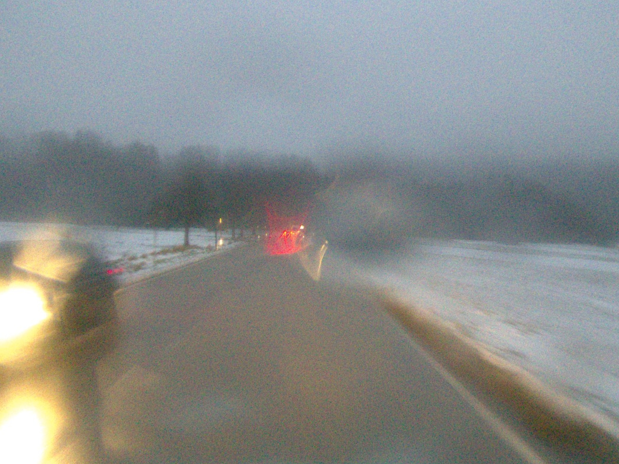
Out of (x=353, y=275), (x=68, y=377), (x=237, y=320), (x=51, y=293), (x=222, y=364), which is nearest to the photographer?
(x=68, y=377)

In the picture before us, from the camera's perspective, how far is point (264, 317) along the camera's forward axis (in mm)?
11453

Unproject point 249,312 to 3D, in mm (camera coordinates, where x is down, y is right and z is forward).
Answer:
(1495, -1170, 12422)

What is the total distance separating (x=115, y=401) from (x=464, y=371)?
3.69 m

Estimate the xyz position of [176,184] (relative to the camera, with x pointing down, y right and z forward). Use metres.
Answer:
(-3.98, -11.53, 55.33)

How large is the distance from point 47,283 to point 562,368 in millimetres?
6550

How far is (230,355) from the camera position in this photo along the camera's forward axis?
802cm

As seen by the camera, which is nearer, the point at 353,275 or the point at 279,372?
the point at 279,372

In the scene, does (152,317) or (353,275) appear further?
(353,275)

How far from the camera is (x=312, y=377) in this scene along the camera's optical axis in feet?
22.1

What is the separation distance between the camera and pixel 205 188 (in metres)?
53.2

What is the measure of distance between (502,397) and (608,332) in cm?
958

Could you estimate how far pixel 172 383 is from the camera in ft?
21.2

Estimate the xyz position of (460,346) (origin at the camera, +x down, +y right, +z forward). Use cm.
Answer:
(146, 202, 851)

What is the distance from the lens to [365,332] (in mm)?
9709

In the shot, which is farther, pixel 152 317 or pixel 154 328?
pixel 152 317

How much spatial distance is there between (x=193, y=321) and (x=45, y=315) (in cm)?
291

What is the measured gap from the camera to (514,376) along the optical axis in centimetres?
678

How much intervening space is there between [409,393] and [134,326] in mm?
5565

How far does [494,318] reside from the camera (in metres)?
13.7

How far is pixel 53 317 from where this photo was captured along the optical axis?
8038mm

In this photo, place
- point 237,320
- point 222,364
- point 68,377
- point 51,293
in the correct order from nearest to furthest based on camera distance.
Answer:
point 68,377 < point 222,364 < point 51,293 < point 237,320

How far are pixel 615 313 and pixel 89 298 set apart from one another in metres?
17.0
